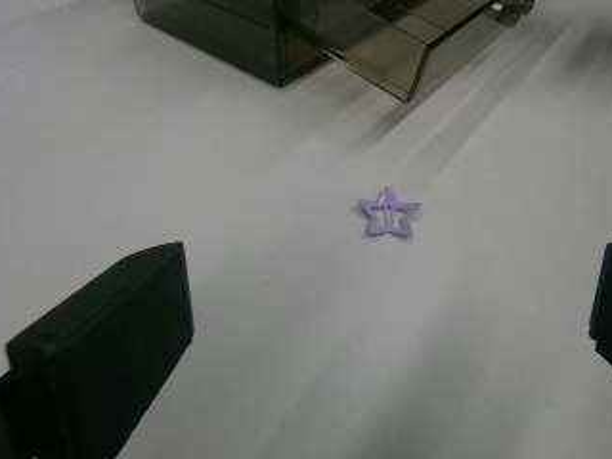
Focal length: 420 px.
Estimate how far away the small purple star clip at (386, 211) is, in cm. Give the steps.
True size ≈ 2.3 cm
Endpoints: (363, 210), (413, 213)
Size in the image = √((413 − 363)² + (213 − 210)²) = 50 px
Distance from the camera = focal length × true size / size in the image = 420 × 2.3 / 50 = 19.3 cm
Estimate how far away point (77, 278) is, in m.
0.160
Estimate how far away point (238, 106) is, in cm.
23.7
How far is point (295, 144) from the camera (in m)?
0.220
